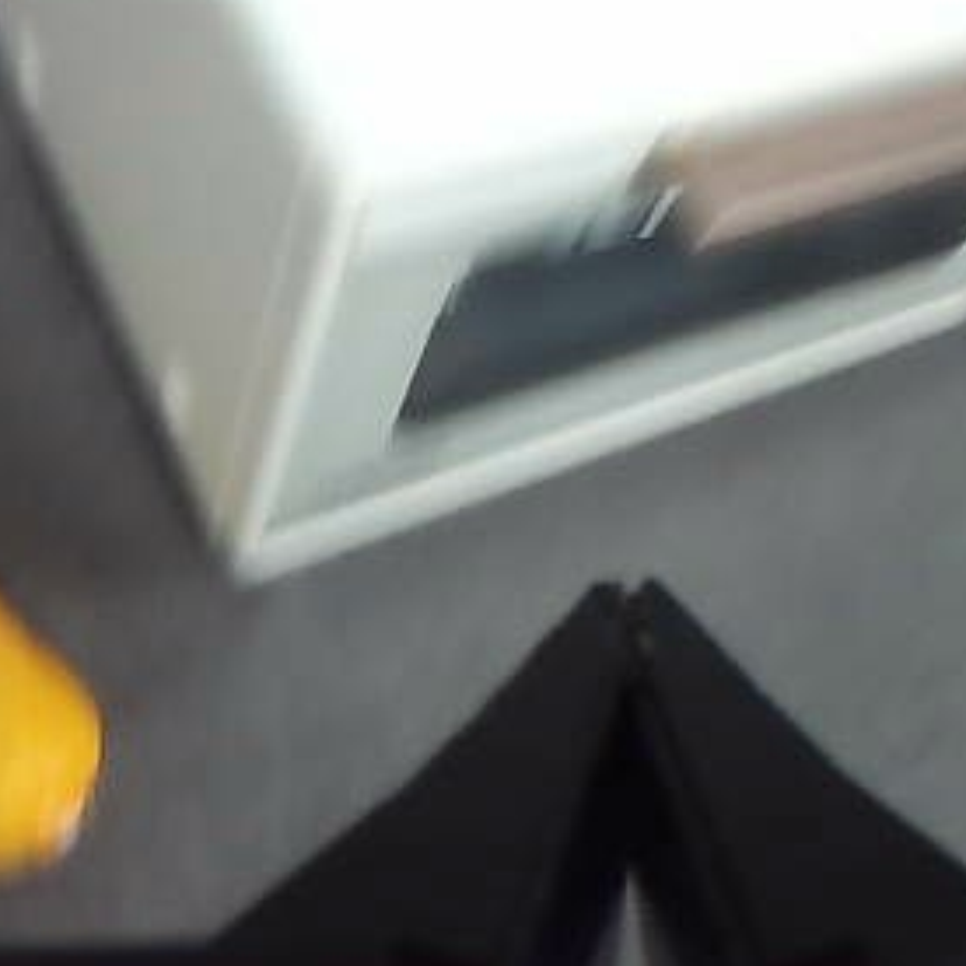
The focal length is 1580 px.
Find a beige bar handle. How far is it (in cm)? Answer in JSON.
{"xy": [757, 180], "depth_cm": 39.3}
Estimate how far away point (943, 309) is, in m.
0.609
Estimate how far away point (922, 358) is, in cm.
62.6
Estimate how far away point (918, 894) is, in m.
0.081
